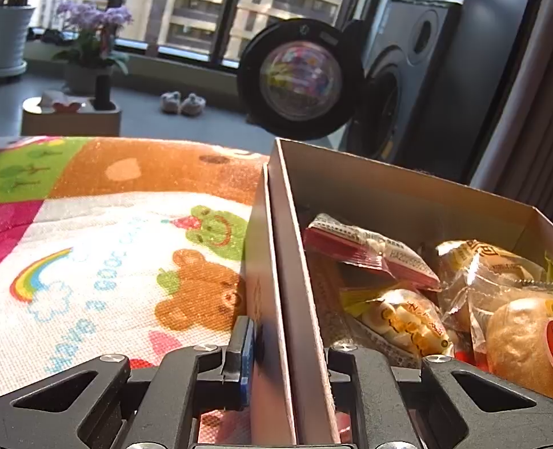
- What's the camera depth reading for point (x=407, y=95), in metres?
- approx. 1.22 m
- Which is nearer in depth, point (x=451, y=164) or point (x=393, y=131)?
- point (x=451, y=164)
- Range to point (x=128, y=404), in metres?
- approx. 0.08 m
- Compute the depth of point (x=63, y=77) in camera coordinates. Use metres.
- approx. 2.03 m
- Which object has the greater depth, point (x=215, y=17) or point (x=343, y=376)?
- point (x=215, y=17)
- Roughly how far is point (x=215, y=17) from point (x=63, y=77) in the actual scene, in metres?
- approx. 0.93 m
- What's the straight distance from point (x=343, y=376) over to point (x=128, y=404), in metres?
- approx. 0.05 m
